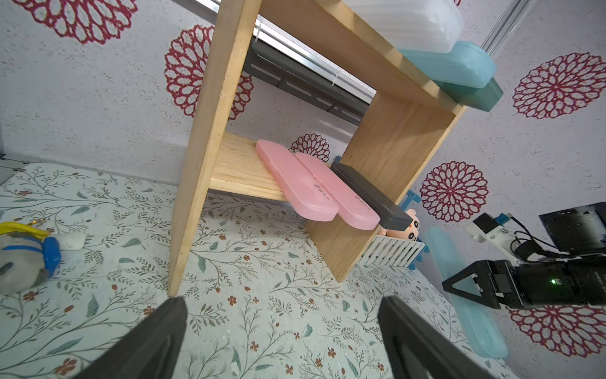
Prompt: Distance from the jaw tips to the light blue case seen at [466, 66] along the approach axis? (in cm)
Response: 18.8 centimeters.

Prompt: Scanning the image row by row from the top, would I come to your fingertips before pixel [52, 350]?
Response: Yes.

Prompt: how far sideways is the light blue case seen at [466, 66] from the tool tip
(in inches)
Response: 7.3 inches right.

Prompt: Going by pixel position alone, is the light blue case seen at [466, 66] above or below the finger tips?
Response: Above.

